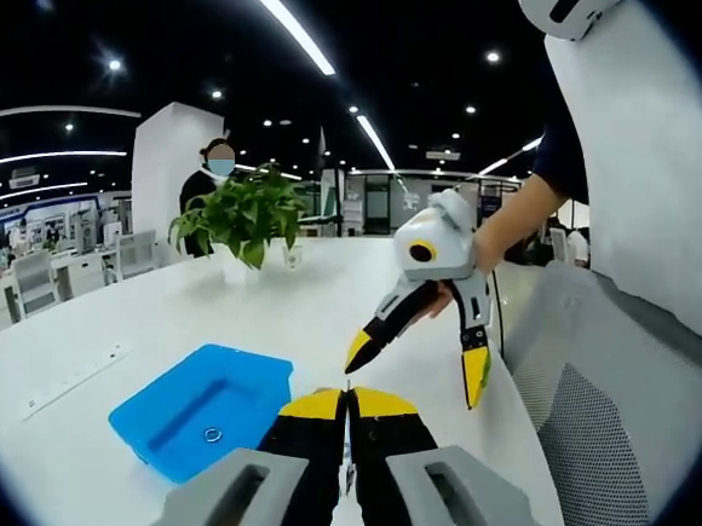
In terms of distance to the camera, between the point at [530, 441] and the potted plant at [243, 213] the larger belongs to the potted plant at [243, 213].
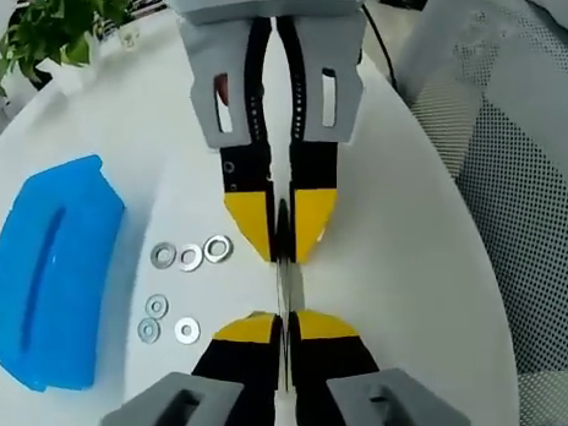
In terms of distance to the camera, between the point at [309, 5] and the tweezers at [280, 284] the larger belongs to the tweezers at [280, 284].
